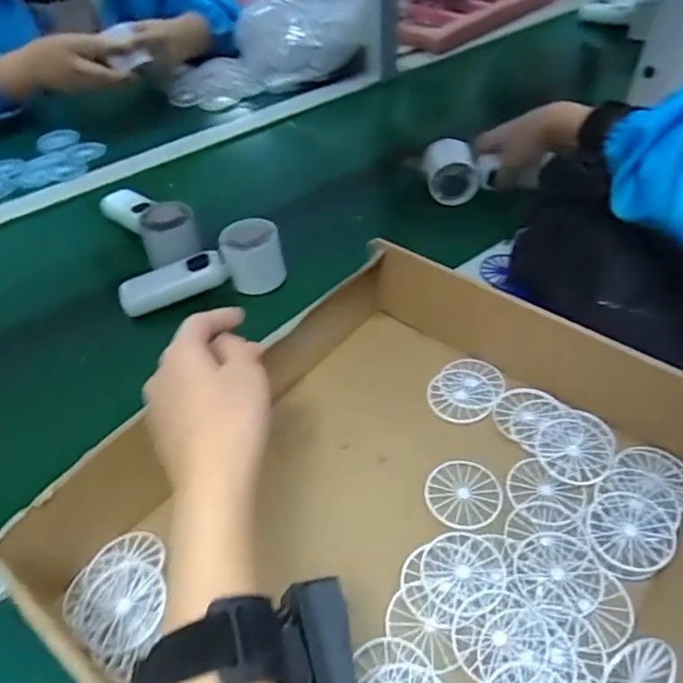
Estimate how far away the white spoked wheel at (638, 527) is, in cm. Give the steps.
Endpoints: (587, 525), (679, 525)
Real size ≈ 5.8 cm
Size in pixels = 679 - 587 = 92 px
Focal length ≈ 580 px
Depth = focal length × real size / size in pixels = 580 × 5.8 / 92 = 36.6 cm
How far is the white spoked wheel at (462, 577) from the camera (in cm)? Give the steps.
Endpoints: (424, 588), (493, 546)
Real size ≈ 5.0 cm
Size in pixels = √((493 - 424)² + (588 - 546)²) = 81 px
Depth = focal length × real size / size in pixels = 580 × 5.0 / 81 = 35.8 cm
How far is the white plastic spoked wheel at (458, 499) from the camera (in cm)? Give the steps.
Endpoints: (423, 494), (503, 494)
Real size ≈ 5.5 cm
Size in pixels = 503 - 423 = 80 px
Depth = focal length × real size / size in pixels = 580 × 5.5 / 80 = 39.9 cm
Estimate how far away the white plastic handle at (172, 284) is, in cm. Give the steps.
Endpoints: (120, 304), (225, 264)
Real size ≈ 10.7 cm
Size in pixels = √((225 - 120)² + (304 - 264)²) = 112 px
Depth = focal length × real size / size in pixels = 580 × 10.7 / 112 = 55.4 cm
